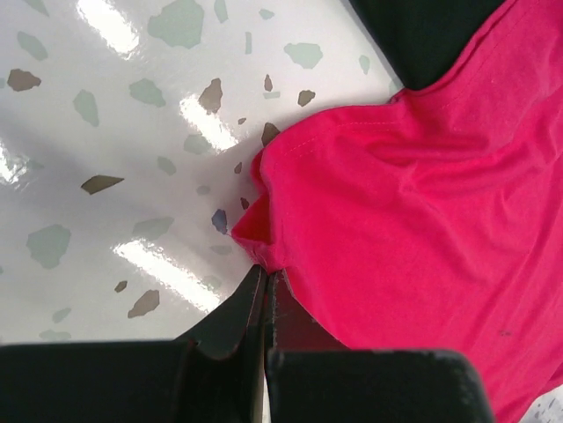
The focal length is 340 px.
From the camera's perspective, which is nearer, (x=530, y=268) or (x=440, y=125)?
(x=440, y=125)

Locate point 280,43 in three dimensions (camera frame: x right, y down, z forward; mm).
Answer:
(-4, -94, 187)

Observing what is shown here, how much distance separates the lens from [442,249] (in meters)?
0.30

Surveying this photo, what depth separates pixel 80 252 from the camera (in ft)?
0.56

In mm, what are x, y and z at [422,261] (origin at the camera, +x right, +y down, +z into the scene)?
(118, 41, 298)

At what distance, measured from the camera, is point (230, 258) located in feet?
0.69

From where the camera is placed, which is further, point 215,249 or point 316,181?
point 316,181

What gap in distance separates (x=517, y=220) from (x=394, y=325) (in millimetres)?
160

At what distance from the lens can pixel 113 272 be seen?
0.593ft

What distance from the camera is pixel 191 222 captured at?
19.3cm

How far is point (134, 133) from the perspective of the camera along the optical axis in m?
0.17

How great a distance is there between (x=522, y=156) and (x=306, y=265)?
0.22 m

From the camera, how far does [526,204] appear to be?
330mm

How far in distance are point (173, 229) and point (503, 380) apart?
17.89 inches

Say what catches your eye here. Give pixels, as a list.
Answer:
- pink cloth (264, 238)

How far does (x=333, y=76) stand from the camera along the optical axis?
0.21 m

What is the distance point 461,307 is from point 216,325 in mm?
331

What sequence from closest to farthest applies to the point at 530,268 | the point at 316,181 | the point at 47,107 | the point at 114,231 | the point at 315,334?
1. the point at 315,334
2. the point at 47,107
3. the point at 114,231
4. the point at 316,181
5. the point at 530,268
